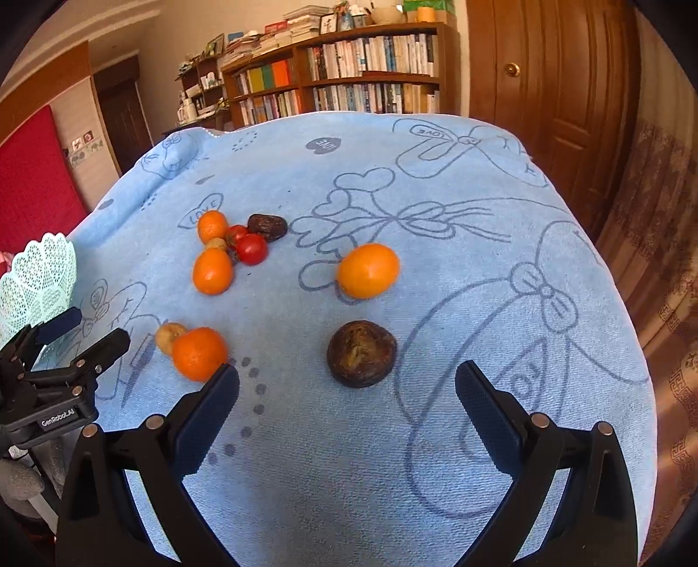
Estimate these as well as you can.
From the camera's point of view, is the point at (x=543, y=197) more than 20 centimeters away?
Yes.
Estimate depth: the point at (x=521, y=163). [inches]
12.6 inches.
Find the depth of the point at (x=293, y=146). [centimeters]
43.0 centimeters.
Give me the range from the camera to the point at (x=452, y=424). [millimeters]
126 millimeters.
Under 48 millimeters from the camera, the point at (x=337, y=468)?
No.
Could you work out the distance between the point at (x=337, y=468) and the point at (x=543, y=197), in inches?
14.5 inches.
